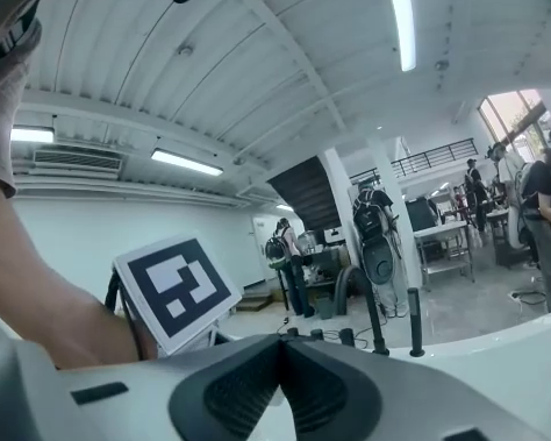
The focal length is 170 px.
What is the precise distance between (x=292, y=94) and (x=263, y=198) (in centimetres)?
286.1

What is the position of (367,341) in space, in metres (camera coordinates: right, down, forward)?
(0.833, 1.057, 1.220)

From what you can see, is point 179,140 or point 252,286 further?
point 252,286

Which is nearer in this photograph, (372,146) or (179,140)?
(179,140)

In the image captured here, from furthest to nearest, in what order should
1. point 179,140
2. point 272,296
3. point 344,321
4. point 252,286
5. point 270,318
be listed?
point 252,286, point 272,296, point 270,318, point 179,140, point 344,321

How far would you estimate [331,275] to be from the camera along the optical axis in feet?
8.94

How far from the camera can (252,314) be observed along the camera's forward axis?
9.353 ft

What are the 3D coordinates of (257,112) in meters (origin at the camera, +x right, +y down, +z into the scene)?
(-0.246, -1.482, 2.249)

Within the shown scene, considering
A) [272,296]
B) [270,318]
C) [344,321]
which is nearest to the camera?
[344,321]

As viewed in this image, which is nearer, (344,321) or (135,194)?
(344,321)

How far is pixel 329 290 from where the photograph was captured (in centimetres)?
240.7

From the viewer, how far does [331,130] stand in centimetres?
282.5

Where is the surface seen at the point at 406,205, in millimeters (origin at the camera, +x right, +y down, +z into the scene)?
(2066, -295, 2413)

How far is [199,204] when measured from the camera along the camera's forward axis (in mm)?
3830

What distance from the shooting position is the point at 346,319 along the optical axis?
178.5cm

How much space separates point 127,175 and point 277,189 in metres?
3.13

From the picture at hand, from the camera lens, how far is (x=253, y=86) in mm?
1842

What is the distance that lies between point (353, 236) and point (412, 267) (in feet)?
3.87

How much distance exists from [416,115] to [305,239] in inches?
129.60

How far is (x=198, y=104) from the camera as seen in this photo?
186.1cm

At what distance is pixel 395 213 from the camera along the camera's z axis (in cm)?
224.2

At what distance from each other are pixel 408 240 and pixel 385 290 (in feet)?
3.25

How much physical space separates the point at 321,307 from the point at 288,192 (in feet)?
9.63
